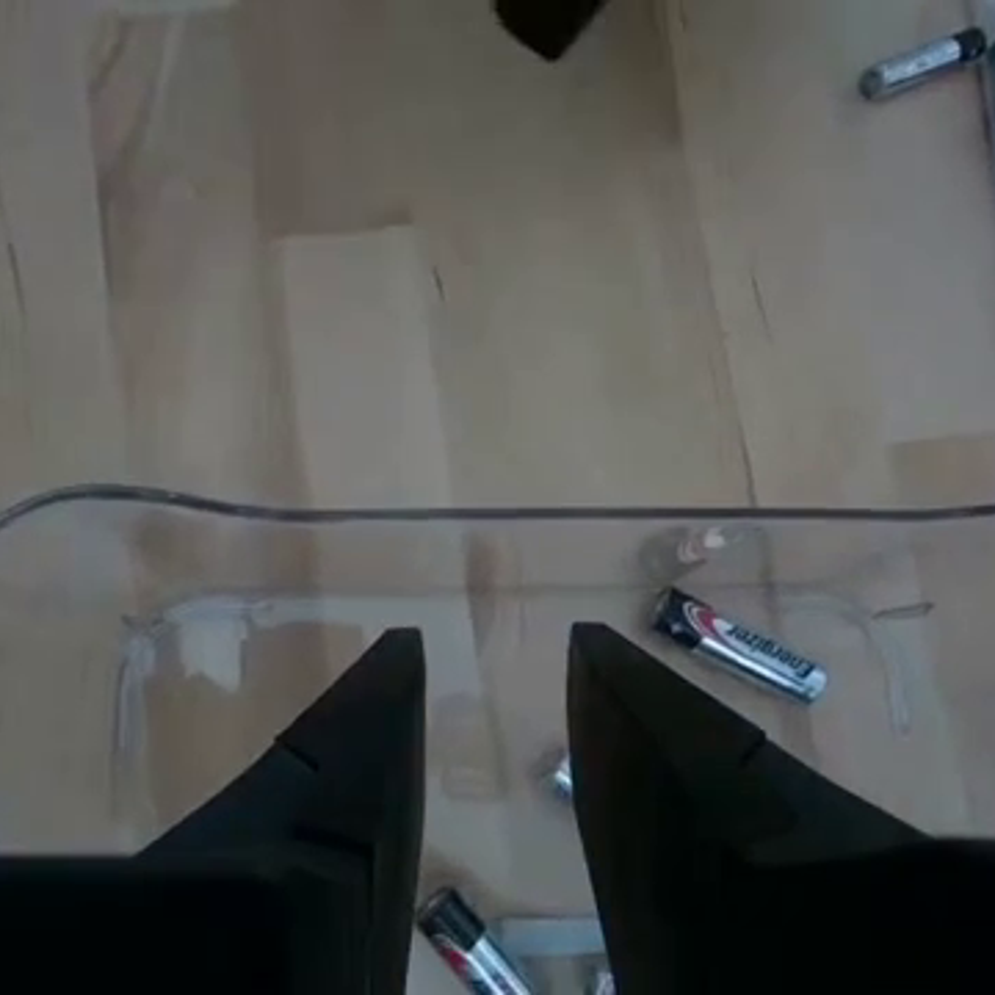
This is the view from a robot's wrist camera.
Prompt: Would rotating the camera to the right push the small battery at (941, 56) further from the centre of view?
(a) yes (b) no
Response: b

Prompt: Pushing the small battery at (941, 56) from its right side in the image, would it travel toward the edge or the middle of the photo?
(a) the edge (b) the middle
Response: b

